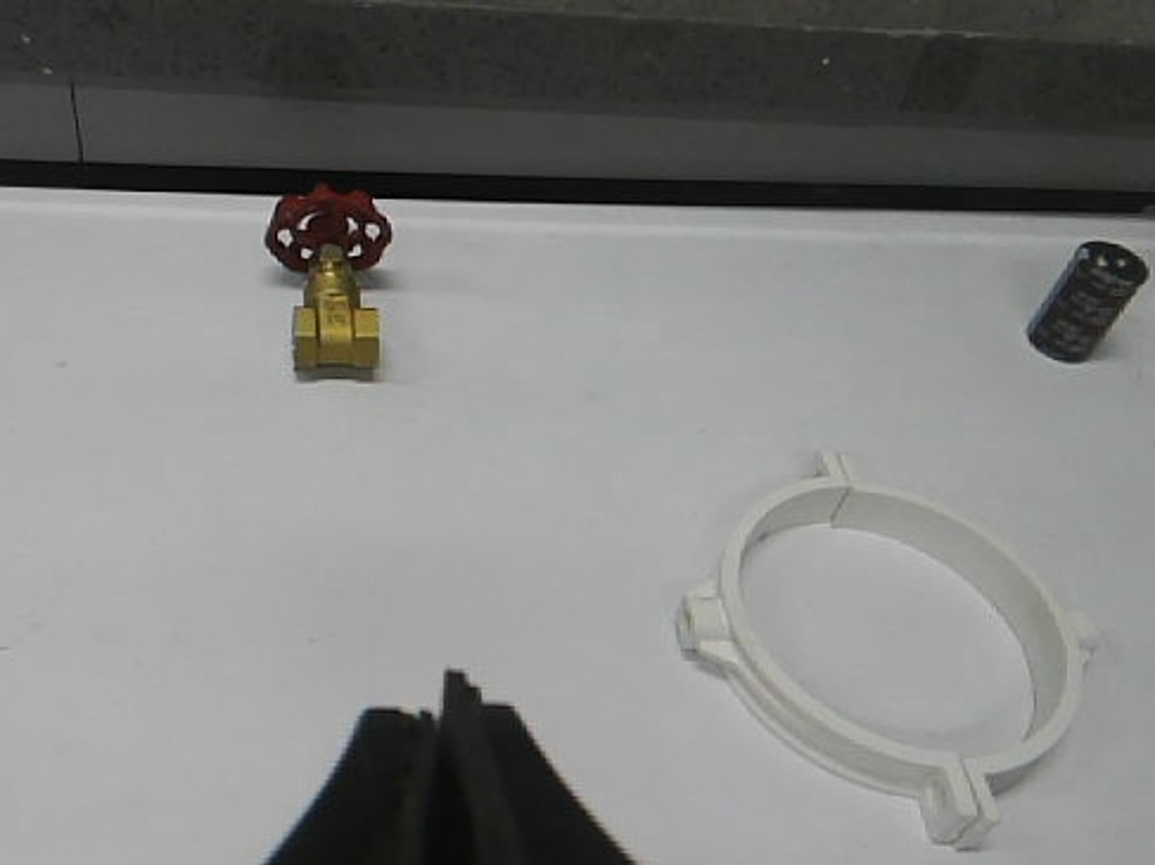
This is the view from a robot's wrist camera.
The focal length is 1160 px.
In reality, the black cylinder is 2.8 centimeters wide.
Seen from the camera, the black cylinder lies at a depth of 48.7 centimeters.
